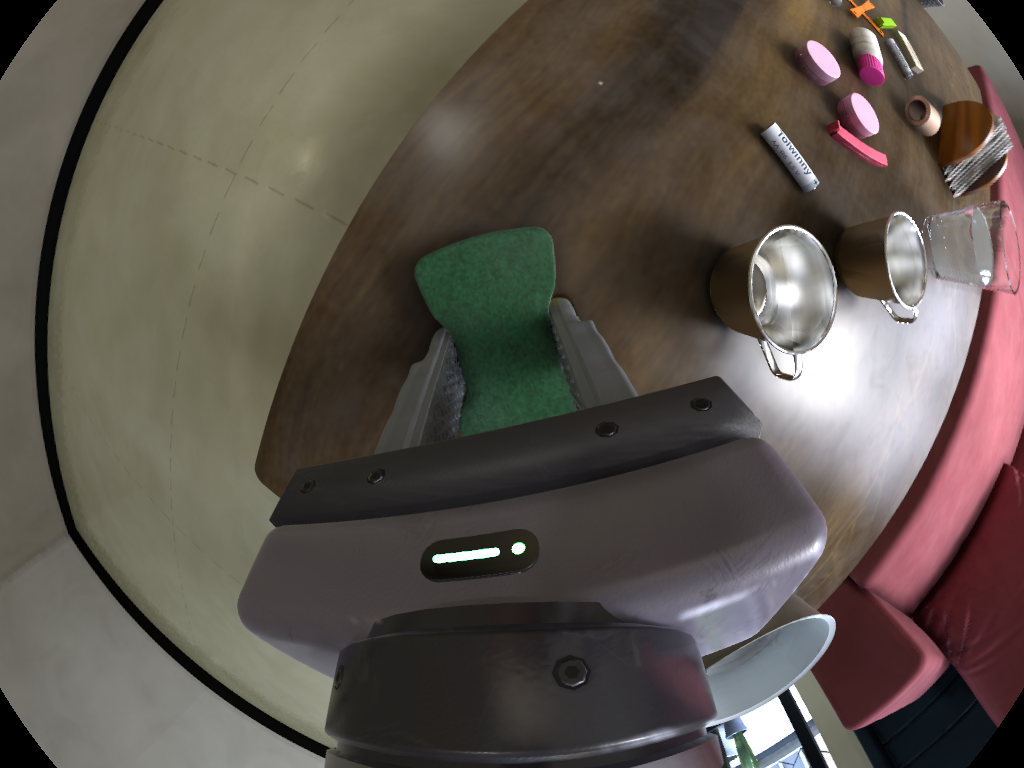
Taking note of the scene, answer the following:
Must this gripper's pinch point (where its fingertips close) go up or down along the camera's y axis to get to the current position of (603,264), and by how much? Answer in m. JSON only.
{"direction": "up", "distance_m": 0.038}

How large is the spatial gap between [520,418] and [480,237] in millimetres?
86

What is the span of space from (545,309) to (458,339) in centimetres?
4.2

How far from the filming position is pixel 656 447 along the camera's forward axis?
0.061m

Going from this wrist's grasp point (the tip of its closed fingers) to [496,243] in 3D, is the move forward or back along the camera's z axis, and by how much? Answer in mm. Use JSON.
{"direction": "back", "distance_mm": 32}

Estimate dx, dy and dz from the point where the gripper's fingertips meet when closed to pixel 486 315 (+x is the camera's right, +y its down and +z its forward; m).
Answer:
(-0.008, -0.005, -0.025)

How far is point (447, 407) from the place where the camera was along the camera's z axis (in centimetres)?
13.4

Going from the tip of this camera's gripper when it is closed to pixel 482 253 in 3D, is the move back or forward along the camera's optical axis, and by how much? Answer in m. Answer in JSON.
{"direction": "back", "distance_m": 0.031}

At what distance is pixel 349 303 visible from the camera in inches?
7.62

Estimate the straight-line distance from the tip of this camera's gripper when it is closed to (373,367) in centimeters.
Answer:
8.2

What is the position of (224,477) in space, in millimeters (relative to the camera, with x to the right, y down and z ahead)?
(-795, 259, 746)

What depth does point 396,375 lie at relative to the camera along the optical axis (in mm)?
202

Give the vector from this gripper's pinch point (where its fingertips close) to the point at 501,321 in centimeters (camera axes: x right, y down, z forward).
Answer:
(-0.1, -0.2, -2.5)

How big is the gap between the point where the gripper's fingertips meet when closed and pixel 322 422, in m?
0.134

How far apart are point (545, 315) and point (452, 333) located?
0.143 ft

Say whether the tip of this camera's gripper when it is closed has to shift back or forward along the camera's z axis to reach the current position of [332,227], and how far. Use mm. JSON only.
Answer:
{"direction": "forward", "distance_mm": 411}

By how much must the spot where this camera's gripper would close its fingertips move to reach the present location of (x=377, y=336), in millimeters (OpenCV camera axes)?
(-75, -1, 13)

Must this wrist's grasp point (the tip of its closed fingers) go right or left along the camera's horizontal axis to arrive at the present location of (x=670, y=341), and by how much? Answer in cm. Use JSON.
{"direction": "right", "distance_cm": 9.3}

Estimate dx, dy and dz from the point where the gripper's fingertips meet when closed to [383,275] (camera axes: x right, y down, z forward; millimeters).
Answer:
(-70, -36, 5)

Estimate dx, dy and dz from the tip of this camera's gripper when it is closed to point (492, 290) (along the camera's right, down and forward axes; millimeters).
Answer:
(-5, -16, -27)
